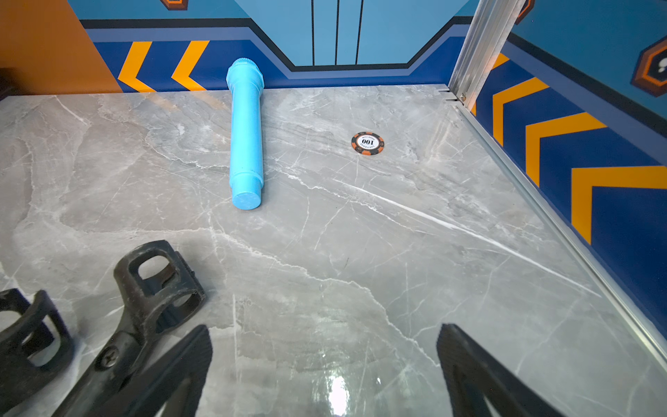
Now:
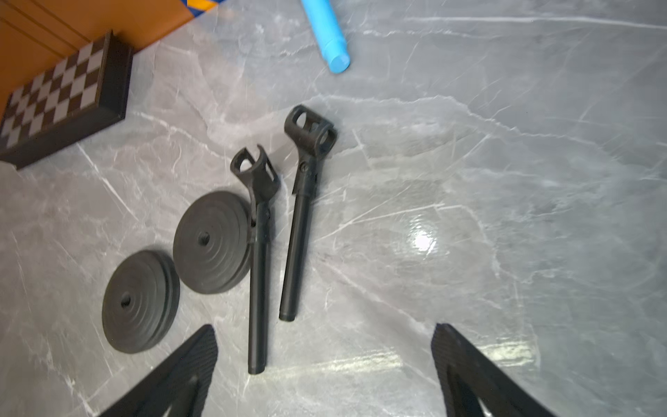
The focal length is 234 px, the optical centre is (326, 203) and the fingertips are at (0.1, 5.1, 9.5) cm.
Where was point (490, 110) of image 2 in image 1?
[411, 325]
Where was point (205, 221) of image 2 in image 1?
out of view
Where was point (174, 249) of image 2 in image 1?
out of view
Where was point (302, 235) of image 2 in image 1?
out of view
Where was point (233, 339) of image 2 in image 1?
out of view
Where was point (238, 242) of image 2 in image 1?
out of view
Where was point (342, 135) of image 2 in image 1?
[215, 299]
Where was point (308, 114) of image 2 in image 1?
[168, 259]
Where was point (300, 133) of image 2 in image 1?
[132, 291]
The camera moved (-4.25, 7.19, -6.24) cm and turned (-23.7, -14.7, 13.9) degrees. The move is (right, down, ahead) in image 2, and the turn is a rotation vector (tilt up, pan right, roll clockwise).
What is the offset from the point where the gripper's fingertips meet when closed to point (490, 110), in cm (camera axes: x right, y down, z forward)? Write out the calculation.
Same point in image 1: (411, 325)
Lens distortion: small, but non-square pixels can throw off triangulation
Estimated depth ≈ 22.0 cm
Right of the camera ≈ 15.4 cm
Down from the camera ≈ -8.2 cm
From the fingertips = (right, down, depth) − fingertips = (15.4, -8.2, 22.0) − (0.1, 5.1, 9.5) = (15.3, -13.3, 12.5) cm
Would the fingertips close on that exact spot? no
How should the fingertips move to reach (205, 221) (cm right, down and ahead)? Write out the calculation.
Same point in image 1: out of view, so can't triangulate
Estimated depth ≈ 26.8 cm
Right of the camera ≈ -13.9 cm
Down from the camera ≈ 1.9 cm
From the fingertips = (right, down, depth) − fingertips = (-13.9, 1.9, 26.8) − (0.1, 5.1, 9.5) = (-14.0, -3.2, 17.3) cm
Would the fingertips close on that exact spot? no
